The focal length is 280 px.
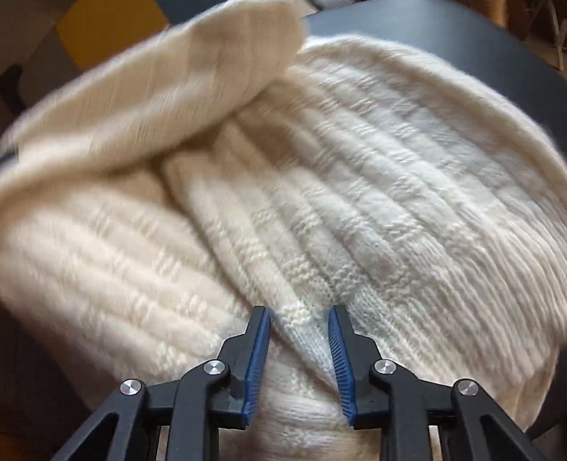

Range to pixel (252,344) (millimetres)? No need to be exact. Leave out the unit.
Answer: 90
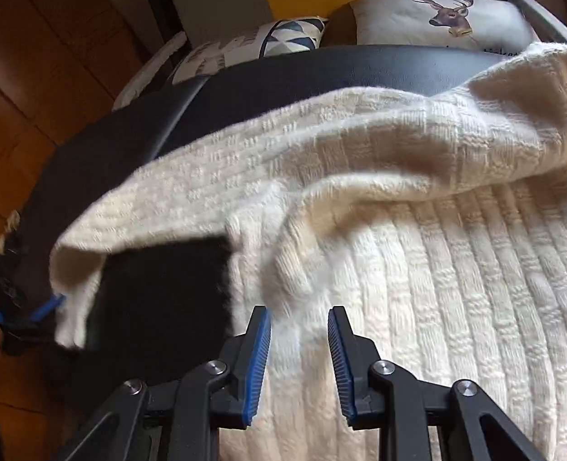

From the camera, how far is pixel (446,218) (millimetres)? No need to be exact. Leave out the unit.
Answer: 165
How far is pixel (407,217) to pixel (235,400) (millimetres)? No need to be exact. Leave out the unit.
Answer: 150
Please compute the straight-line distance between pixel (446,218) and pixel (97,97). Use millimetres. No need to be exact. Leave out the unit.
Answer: 1323
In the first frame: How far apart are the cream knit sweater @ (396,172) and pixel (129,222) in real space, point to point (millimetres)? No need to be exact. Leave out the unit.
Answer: 138
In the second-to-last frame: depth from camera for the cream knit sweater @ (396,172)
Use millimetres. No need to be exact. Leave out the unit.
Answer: 125
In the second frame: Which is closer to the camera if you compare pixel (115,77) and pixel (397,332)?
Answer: pixel (397,332)
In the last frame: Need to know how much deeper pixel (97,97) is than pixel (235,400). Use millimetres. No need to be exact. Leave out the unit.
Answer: 848
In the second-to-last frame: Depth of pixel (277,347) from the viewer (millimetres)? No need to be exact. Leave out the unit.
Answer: 114
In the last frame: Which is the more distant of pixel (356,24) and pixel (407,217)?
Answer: pixel (356,24)
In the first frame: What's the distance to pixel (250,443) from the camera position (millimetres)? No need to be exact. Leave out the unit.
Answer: 93
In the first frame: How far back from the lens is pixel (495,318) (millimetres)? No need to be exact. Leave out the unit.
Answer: 83
